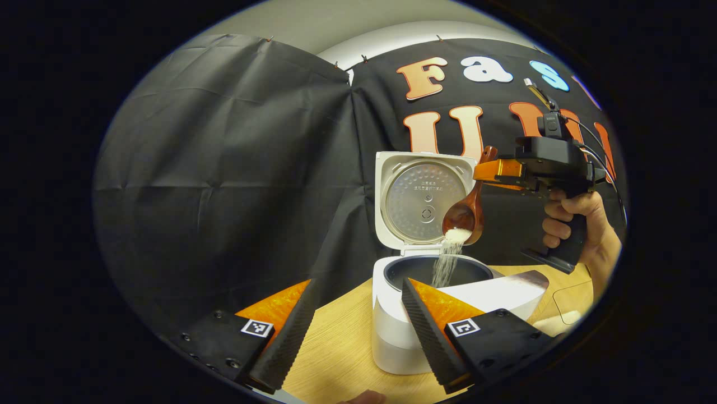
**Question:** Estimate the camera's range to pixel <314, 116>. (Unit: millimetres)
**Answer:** 733 mm

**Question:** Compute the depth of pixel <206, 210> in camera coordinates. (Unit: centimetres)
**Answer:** 41.3 cm

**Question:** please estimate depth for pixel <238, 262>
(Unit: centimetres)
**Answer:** 48.3 cm

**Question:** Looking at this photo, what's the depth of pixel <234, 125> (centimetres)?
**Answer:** 47.0 cm

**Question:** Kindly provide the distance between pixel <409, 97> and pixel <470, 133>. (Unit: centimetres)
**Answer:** 36.3 cm

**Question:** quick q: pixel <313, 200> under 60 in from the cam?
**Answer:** Yes

